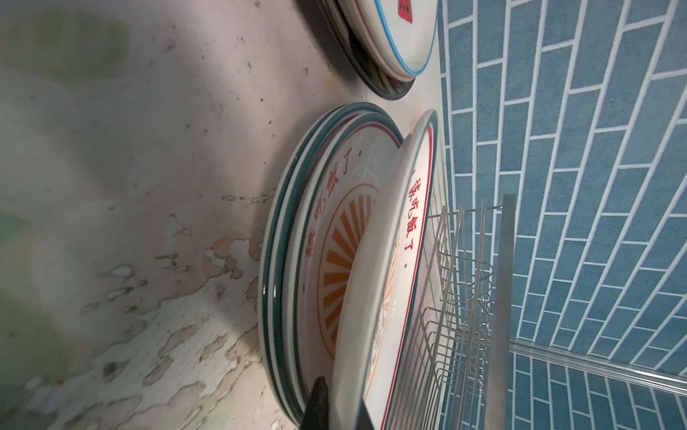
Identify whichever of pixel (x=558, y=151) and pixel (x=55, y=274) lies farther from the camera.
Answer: Pixel (x=558, y=151).
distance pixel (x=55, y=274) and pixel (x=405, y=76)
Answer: 20.0cm.
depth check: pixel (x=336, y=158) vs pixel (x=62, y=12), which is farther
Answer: Pixel (x=336, y=158).
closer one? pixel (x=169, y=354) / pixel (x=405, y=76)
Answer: Pixel (x=169, y=354).
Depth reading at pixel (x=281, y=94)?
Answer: 13.8cm.
